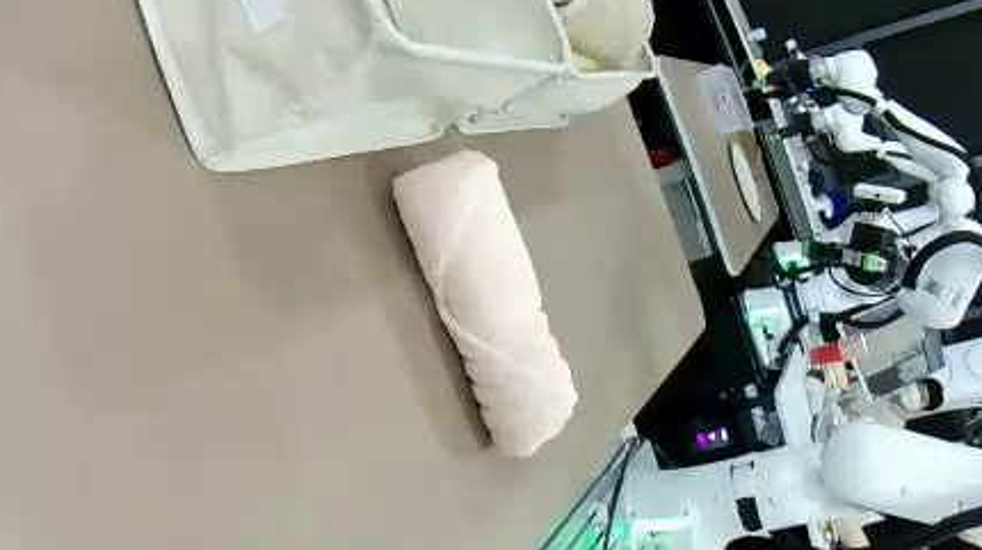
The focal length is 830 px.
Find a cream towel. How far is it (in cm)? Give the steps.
Location: (485, 304)
Edge pixels: (436, 160), (545, 443)
Apparent size = √((545 − 436)² + (443 − 160)²) = 303 px
True size ≈ 20.9 cm
Distance = focal length × true size ÷ apparent size = 830 × 20.9 ÷ 303 = 57.3 cm
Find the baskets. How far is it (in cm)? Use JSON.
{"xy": [293, 1], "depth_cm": 36.7}
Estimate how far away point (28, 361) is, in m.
0.31
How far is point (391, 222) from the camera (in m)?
0.56
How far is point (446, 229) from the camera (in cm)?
54.4
